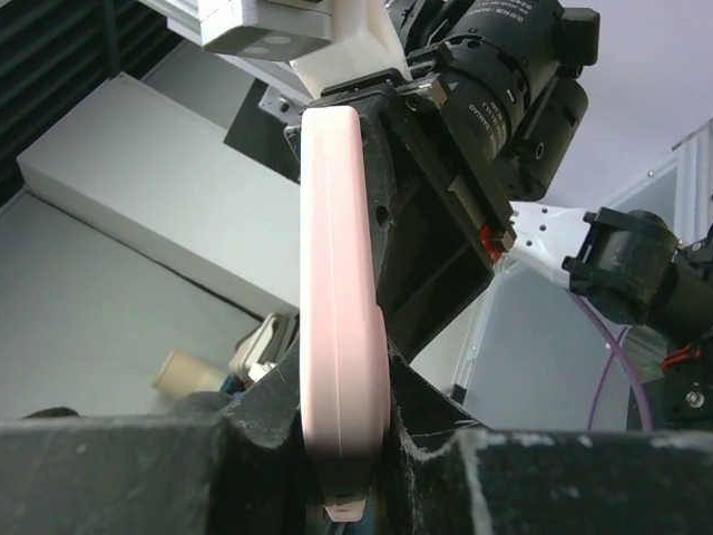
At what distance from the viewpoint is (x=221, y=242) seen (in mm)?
2872

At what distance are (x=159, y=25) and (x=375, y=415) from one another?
4038mm

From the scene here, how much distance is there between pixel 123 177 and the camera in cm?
289.4

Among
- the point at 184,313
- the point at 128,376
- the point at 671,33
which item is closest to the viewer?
the point at 671,33

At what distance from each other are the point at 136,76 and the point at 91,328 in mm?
1818

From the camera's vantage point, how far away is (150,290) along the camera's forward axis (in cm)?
299.8

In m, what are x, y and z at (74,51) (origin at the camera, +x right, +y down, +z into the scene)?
(-1.685, -1.285, 2.856)

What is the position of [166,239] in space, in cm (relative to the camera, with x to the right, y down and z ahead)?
(-110.7, -16.5, 280.6)

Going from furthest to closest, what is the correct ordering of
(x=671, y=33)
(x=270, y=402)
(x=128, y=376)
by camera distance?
1. (x=128, y=376)
2. (x=671, y=33)
3. (x=270, y=402)

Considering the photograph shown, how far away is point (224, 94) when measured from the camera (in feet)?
11.424

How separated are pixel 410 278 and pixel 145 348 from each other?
9.718 ft

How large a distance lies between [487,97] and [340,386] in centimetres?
18.1

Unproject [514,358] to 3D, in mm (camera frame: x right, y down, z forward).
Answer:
(257, 149, 790)

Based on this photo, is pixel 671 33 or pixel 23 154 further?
pixel 23 154

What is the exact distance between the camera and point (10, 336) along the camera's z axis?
8.776ft

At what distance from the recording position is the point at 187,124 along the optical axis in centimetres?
318.5

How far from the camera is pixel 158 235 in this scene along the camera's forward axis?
281.4 centimetres

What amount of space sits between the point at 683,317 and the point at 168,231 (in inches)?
109.39

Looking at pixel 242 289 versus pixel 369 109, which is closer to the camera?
pixel 369 109

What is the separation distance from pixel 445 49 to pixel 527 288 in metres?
0.711

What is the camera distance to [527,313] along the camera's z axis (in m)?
0.824

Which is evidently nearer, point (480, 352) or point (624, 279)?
point (624, 279)

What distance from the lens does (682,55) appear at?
1.845ft
